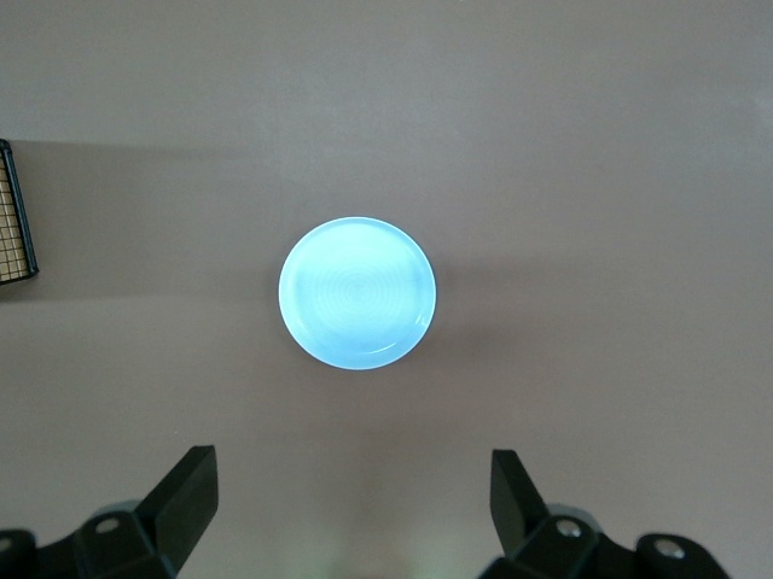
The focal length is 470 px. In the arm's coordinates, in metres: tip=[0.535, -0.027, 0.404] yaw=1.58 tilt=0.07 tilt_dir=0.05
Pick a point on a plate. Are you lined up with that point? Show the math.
Plate: at (358, 292)
Where the gripper would land: (376, 278)
Gap right in the image ≈ -0.022 m
Gap up in the image ≈ -0.018 m
Image right, in the arm's axes = (cos(yaw), sin(yaw)) = (cos(1.58), sin(1.58)) = (-0.009, 1.000)
Image up, in the arm's axes = (-sin(yaw), cos(yaw)) = (-1.000, -0.009)
Move = gap right × image right + gap up × image up = -0.022 × (-0.009, 1.000) + (-0.018) × (-1.000, -0.009) = (0.018, -0.022) m
Target = tip + move = (0.535, -0.027) + (0.018, -0.022) = (0.553, -0.049) m
Length of the move = √(0.018² + (-0.022)²) = 0.028 m
Lined up (within 0.02 m)? 0.028 ≥ 0.02, so no
